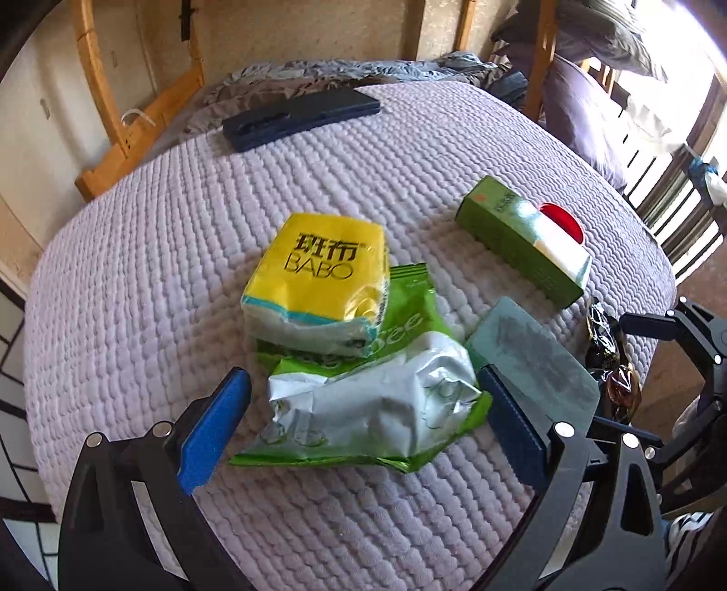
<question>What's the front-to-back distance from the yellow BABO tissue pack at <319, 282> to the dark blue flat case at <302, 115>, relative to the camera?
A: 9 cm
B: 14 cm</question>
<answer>A: 9 cm</answer>
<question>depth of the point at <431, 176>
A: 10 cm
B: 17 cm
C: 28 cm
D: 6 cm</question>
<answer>B: 17 cm</answer>
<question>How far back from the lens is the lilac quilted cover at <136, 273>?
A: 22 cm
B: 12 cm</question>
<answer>B: 12 cm</answer>
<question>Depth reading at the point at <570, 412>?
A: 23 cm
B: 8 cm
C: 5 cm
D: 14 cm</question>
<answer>B: 8 cm</answer>
